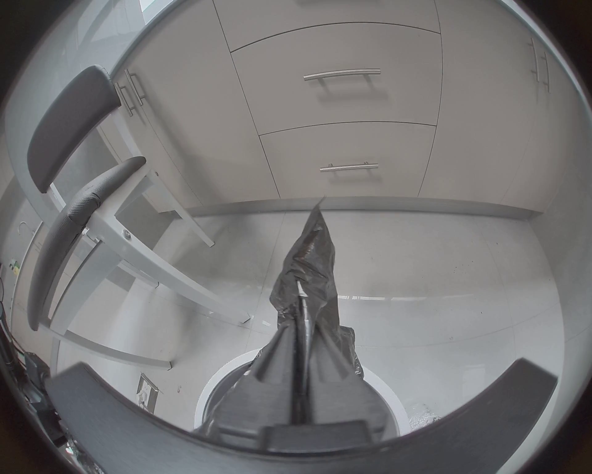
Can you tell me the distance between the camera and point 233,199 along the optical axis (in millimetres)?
584

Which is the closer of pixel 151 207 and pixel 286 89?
pixel 286 89

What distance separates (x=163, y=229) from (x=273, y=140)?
0.887m

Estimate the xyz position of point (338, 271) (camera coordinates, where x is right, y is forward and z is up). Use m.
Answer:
(0.122, 0.452, -0.101)

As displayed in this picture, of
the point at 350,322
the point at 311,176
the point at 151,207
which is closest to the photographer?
the point at 350,322

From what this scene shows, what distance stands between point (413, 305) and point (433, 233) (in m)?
0.278

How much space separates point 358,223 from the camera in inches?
21.39

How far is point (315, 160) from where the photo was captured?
15.94 inches

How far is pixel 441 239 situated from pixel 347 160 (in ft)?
1.367

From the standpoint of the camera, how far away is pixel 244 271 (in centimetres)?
52.1

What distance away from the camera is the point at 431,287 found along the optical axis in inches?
13.69

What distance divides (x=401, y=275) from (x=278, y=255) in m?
0.385

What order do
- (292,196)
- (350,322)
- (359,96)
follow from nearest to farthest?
(359,96) < (350,322) < (292,196)

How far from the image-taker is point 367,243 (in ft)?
1.596

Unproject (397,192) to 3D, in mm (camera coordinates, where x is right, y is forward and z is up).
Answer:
(305, 420, 134)

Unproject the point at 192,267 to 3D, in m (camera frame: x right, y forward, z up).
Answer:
(-0.430, 0.580, -0.127)

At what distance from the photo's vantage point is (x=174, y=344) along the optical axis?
0.385m

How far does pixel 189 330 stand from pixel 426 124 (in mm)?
878

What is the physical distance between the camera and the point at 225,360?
344mm

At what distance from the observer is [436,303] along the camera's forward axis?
31.9 centimetres

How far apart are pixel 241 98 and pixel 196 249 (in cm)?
60.8

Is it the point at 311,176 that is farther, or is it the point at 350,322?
the point at 311,176

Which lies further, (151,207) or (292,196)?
(151,207)
